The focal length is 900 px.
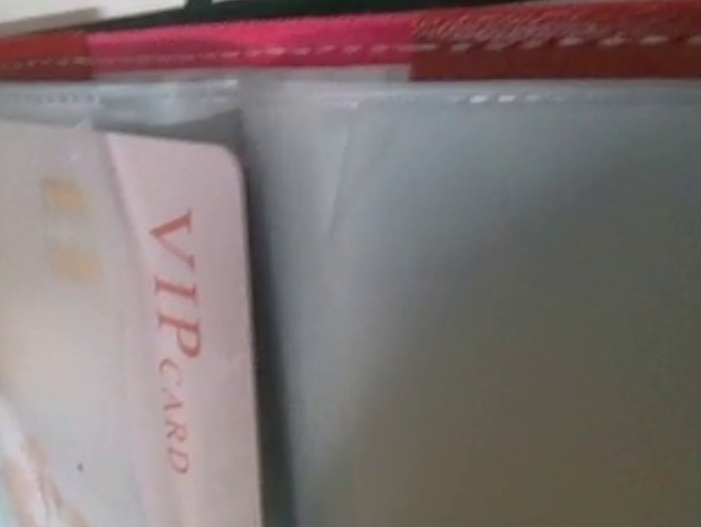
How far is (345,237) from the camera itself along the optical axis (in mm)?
82

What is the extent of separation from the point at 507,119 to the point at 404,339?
22 millimetres

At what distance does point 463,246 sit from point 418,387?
0.57 inches

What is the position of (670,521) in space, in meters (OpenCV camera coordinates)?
(0.025, 0.020, 0.072)

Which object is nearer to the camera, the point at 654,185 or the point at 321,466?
the point at 654,185

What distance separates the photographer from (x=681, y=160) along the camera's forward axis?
6.4 cm

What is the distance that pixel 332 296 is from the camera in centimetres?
8.4

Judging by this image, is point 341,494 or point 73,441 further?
point 73,441

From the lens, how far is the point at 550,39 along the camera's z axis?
68 mm

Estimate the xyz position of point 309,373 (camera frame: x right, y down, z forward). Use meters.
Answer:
(-0.004, 0.011, 0.088)

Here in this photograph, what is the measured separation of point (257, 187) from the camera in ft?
0.281

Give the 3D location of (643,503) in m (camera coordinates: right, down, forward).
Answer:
(0.023, 0.019, 0.073)

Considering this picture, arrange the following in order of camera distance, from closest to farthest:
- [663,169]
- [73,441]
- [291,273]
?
[663,169]
[291,273]
[73,441]

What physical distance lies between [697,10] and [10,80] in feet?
0.249

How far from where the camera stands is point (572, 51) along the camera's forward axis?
0.067 meters

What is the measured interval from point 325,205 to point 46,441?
0.195 feet

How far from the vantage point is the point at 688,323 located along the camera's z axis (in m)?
0.067

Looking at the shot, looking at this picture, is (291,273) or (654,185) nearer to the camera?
(654,185)

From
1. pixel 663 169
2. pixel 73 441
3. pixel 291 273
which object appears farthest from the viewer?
pixel 73 441

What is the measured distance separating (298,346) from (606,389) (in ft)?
0.099

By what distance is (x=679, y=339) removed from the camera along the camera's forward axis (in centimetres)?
6.8

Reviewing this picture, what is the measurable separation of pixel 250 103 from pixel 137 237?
0.020 meters

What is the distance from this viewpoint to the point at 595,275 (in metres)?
0.070
